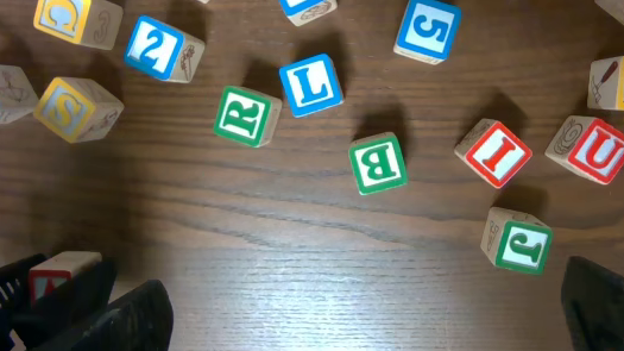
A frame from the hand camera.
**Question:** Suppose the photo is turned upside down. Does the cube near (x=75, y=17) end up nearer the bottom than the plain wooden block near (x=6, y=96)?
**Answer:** yes

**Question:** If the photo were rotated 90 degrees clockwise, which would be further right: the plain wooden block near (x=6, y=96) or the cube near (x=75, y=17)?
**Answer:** the cube

